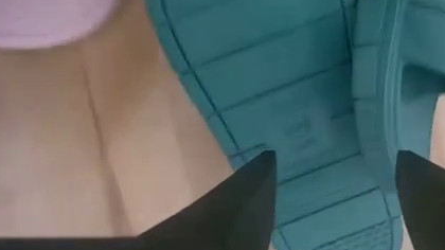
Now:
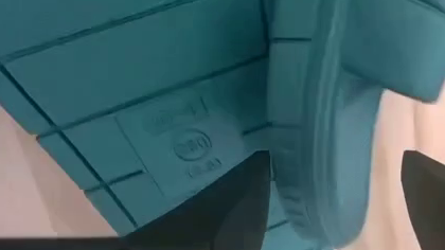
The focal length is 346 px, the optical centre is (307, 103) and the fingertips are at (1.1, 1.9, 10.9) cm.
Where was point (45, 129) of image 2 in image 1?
[210, 112]
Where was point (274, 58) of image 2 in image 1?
[356, 59]
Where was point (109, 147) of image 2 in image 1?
[249, 124]
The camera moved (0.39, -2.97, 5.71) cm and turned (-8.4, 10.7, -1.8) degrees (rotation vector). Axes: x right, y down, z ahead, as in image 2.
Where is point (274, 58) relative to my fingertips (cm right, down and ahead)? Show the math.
In image 1: (356, 59)
Lens distortion: small
Corrected for the turn = (356, 59) rotated by (8.4, -10.7, 1.8) degrees = (294, 7)
Parallax in y = 7 - 58 = -51 px
Pixels from centre = 7 - 103 = -96 px
Depth = (focal length * move down - pixels from centre * move ahead) / parallax = (346 * (-2.97) - (-96) * 5.71) / (-51) = (-1027.62 - (-548.16)) / (-51) = -479.46 / (-51) = 9.4 cm
Right of the camera = (x - centre x) * depth / focal length = (274 - 307) * 9.4 / 346 = -0.9 cm
Down from the camera = (y - centre y) * depth / focal length = (58 - 103) * 9.4 / 346 = -1.2 cm
Offset = (right, down, depth) - fingertips = (-0.9, -1.2, 9.4) - (1.1, 1.9, 10.9) = (-2.0, -3.1, -1.5) cm
Between the fingers? no
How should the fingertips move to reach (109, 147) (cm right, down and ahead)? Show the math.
In image 1: (249, 124)
Lens distortion: small
Corrected for the turn = (249, 124) rotated by (8.4, -10.7, 1.8) degrees = (179, 70)
Parallax in y = 70 - 147 = -77 px
Pixels from centre = 70 - 103 = -33 px
Depth = (focal length * move down - pixels from centre * move ahead) / parallax = (346 * (-2.97) - (-33) * 5.71) / (-77) = (-1027.62 - (-188.43)) / (-77) = -839.19 / (-77) = 10.9 cm
Right of the camera = (x - centre x) * depth / focal length = (109 - 307) * 10.9 / 346 = -6.2 cm
Down from the camera = (y - centre y) * depth / focal length = (147 - 103) * 10.9 / 346 = 1.4 cm
Offset = (right, down, depth) - fingertips = (-6.2, 1.4, 10.9) - (1.1, 1.9, 10.9) = (-7.3, -0.5, 0.0) cm
Between the fingers? no
